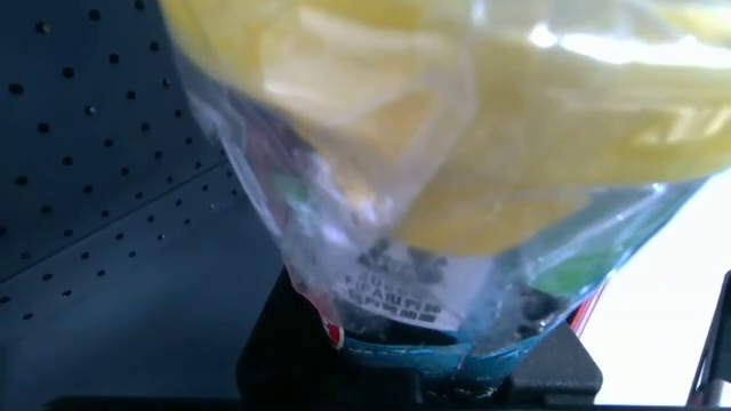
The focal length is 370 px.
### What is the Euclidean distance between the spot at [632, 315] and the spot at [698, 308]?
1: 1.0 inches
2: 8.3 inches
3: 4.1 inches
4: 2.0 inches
3

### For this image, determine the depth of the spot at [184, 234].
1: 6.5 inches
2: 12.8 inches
2

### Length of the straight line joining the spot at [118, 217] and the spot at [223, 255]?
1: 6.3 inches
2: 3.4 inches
2

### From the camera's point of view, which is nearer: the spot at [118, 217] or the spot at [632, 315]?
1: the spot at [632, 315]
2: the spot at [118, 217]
2

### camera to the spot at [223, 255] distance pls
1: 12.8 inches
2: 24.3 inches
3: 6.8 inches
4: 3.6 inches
1

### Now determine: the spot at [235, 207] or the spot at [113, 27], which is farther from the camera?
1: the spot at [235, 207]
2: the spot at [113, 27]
1

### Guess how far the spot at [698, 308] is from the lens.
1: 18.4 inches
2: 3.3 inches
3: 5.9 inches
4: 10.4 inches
1

